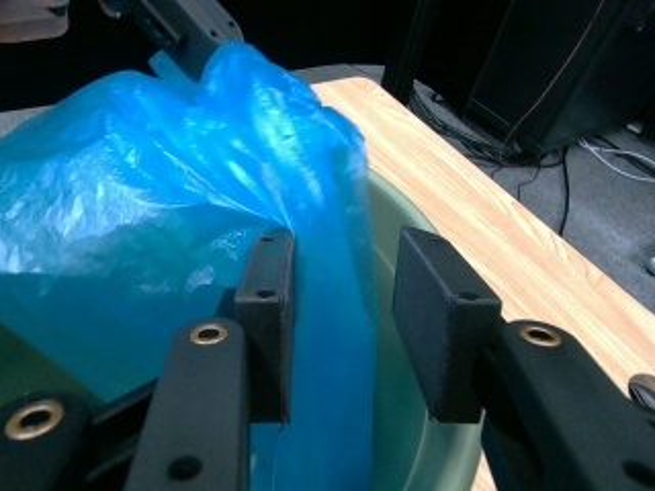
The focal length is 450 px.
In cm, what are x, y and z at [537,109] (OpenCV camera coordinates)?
(67.7, -44.1, 147.5)

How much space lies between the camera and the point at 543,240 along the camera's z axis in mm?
504

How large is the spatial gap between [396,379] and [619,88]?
1.825 meters

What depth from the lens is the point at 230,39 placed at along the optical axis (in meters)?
0.164

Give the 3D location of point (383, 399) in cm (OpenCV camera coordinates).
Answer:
(2.4, 6.6, 19.2)

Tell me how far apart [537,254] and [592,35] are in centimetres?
111.9

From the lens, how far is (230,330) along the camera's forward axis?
0.069 m

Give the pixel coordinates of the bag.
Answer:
(177, 193)

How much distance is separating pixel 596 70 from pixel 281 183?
157.4cm

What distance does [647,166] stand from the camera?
5.954 feet

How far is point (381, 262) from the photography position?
214mm

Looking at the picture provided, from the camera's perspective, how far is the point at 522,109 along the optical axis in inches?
58.02

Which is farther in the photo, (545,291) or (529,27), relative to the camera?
(529,27)

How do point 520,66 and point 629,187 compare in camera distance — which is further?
point 629,187

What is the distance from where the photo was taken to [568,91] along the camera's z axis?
1395mm

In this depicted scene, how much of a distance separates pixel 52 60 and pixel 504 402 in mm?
1104

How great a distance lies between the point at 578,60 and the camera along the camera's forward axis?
4.374ft

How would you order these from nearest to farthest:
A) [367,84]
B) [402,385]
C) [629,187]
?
[402,385]
[367,84]
[629,187]
